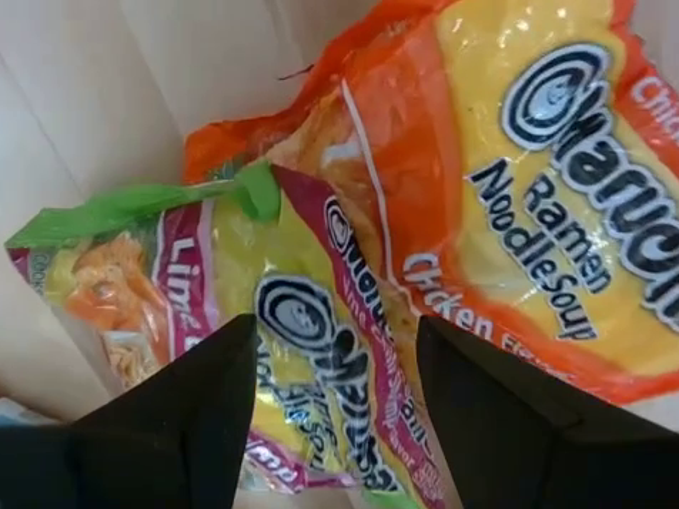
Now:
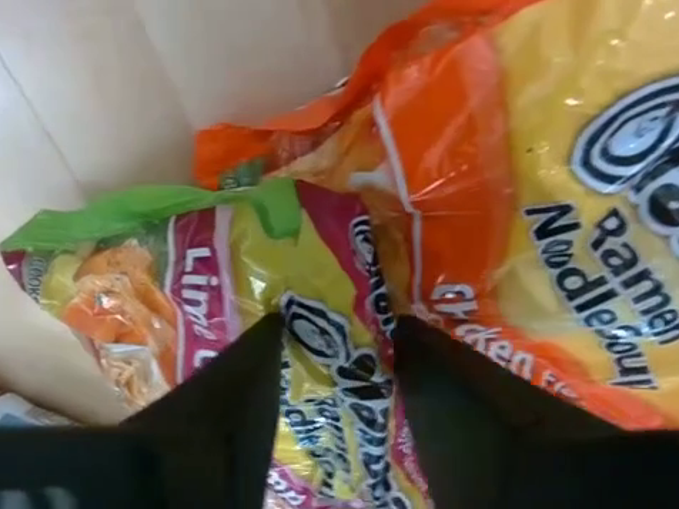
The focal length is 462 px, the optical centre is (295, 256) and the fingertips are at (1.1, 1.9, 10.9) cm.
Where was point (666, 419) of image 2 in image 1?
[608, 366]
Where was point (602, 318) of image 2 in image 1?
[545, 268]
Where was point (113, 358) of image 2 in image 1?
[113, 345]
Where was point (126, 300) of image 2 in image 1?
[120, 289]
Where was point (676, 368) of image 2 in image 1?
[609, 315]
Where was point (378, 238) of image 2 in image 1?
[350, 215]
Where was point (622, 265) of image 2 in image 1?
[555, 221]
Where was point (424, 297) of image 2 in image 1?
[395, 269]
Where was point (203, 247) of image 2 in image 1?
[188, 238]
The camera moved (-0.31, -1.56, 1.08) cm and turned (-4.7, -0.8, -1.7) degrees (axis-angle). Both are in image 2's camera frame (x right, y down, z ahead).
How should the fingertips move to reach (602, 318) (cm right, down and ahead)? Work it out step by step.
Same point in image 1: (545, 268)
Lens distortion: small
With the camera's turn undone = (545, 268) rotated by (4.7, 0.8, 1.7) degrees = (554, 238)
Parallax in y = 238 - 318 = -80 px
Pixels from centre = 238 - 256 = -18 px
Depth = (focal length * move down - pixels from centre * move ahead) / parallax = (462 * (-1.56) - (-18) * 1.08) / (-80) = (-720.72 - (-19.44)) / (-80) = -701.28 / (-80) = 8.8 cm
Right of the camera = (x - centre x) * depth / focal length = (602 - 295) * 8.8 / 462 = 5.8 cm
Down from the camera = (y - centre y) * depth / focal length = (318 - 256) * 8.8 / 462 = 1.2 cm
Offset = (right, down, depth) - fingertips = (5.8, 1.2, 8.8) - (1.1, 1.9, 10.9) = (4.7, -0.7, -2.1) cm
Between the fingers? maybe
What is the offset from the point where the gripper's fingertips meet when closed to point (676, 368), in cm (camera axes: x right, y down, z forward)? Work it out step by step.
Same point in image 1: (609, 315)
Lens distortion: small
With the camera's turn undone = (609, 315) rotated by (4.7, 0.8, 1.7) degrees = (615, 287)
Parallax in y = 287 - 368 = -81 px
Pixels from centre = 287 - 256 = 31 px
Depth = (focal length * move down - pixels from centre * move ahead) / parallax = (462 * (-1.56) - 31 * 1.08) / (-81) = (-720.72 - 33.48) / (-81) = -754.2 / (-81) = 9.3 cm
Right of the camera = (x - centre x) * depth / focal length = (676 - 295) * 9.3 / 462 = 7.7 cm
Down from the camera = (y - centre y) * depth / focal length = (368 - 256) * 9.3 / 462 = 2.3 cm
Offset = (right, down, depth) - fingertips = (7.7, 2.3, 9.3) - (1.1, 1.9, 10.9) = (6.6, 0.4, -1.6) cm
Between the fingers? no
